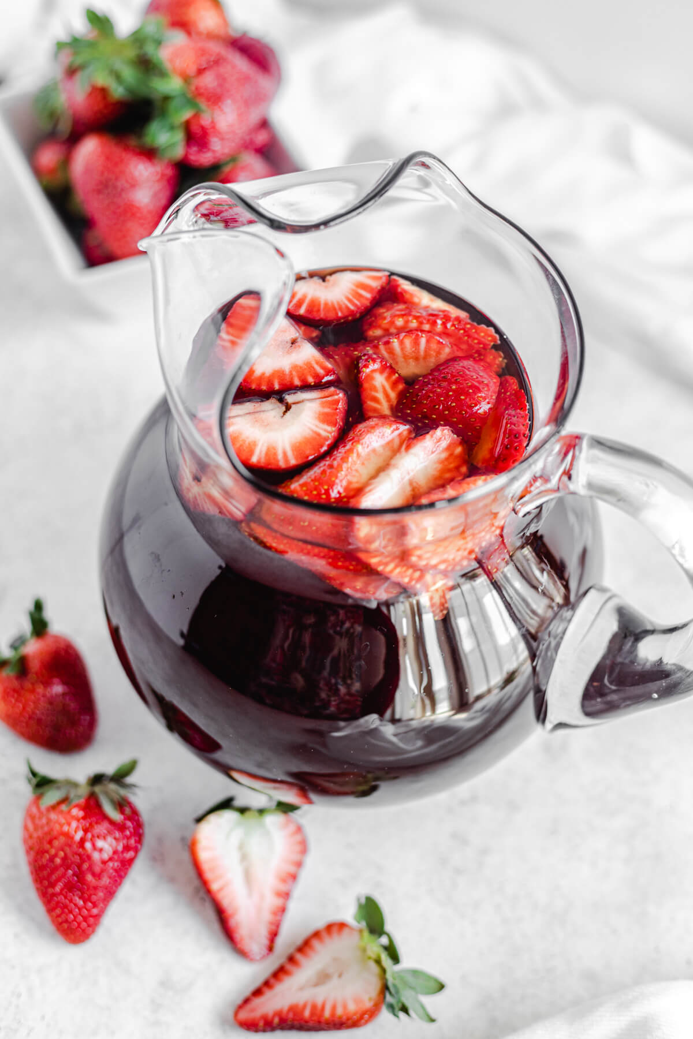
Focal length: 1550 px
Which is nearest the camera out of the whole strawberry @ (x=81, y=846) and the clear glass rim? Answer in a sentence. Measured from the camera, the closer of the whole strawberry @ (x=81, y=846) and the clear glass rim is the clear glass rim.
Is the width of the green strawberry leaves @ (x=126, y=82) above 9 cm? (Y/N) N.
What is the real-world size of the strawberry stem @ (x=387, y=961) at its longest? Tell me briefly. Along its longest axis, the strawberry stem @ (x=387, y=961) measures 3.5 cm.
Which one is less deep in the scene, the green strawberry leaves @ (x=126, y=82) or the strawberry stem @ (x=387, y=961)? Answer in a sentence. Out of the green strawberry leaves @ (x=126, y=82) and the strawberry stem @ (x=387, y=961), closest to the camera is the strawberry stem.
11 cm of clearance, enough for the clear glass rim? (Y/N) Y.
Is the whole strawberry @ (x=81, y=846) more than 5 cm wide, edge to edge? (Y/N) N.
